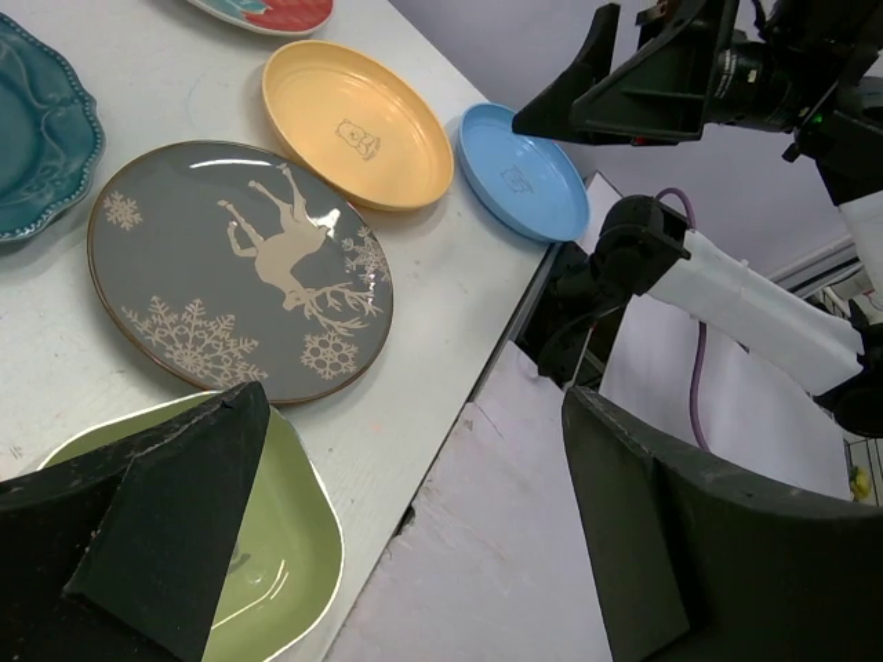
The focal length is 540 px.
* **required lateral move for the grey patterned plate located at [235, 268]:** left
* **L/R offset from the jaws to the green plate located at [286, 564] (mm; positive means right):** -81
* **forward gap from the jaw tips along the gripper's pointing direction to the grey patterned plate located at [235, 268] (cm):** 20.3
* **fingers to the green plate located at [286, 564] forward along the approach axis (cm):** 1.5
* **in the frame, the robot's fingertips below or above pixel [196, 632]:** above
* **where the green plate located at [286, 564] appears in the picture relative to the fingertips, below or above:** below
